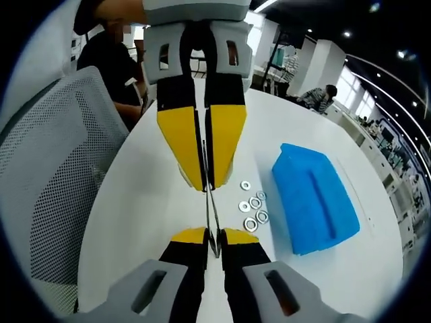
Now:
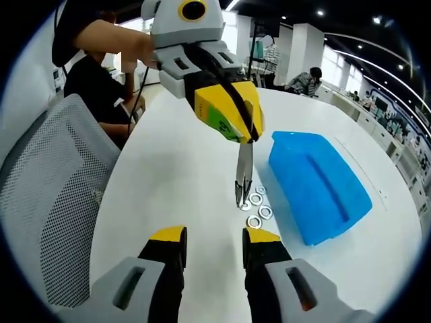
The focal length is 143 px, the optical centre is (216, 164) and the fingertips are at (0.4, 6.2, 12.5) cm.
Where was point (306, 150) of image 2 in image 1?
[308, 166]
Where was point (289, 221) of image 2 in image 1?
[283, 229]
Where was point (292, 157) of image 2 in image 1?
[295, 170]
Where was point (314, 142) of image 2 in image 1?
[317, 160]
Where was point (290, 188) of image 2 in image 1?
[288, 199]
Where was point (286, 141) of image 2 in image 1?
[292, 154]
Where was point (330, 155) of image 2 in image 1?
[330, 175]
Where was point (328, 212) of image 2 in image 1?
[318, 227]
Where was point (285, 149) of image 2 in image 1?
[290, 161]
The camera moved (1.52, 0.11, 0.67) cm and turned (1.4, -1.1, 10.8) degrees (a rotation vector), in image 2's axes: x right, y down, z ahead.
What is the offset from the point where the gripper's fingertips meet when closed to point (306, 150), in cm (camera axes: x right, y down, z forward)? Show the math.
In image 1: (308, 166)
Lens distortion: too large to triangulate
Depth by eye ≈ 23.3 cm
Right of the camera ≈ 17.1 cm
Down from the camera ≈ -2.6 cm
From the fingertips = (right, down, depth) - fingertips = (17.1, -2.6, 23.3) - (0.4, 6.2, 12.5) = (16.7, -8.8, 10.8) cm
Would the fingertips close on that exact spot? no
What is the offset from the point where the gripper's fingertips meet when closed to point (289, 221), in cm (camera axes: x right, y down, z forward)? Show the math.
In image 1: (283, 229)
Lens distortion: large, but it has little effect on this depth
With the camera's turn undone = (283, 229) rotated by (-1.4, 1.1, -10.8) degrees = (299, 220)
Parallax in x = 299 - 289 = 10 px
Pixels from centre = 299 - 216 = 83 px
Depth = (focal length * move right - pixels from centre * move ahead) / parallax = (143 * 1.52 - 83 * 0.67) / 10 = (217.36 - 55.61) / 10 = 161.75 / 10 = 16.2 cm
Right of the camera ≈ 9.9 cm
Down from the camera ≈ 7.7 cm
From the fingertips = (right, down, depth) - fingertips = (9.9, 7.7, 16.2) - (0.4, 6.2, 12.5) = (9.5, 1.5, 3.7) cm
Would the fingertips close on that exact spot? no
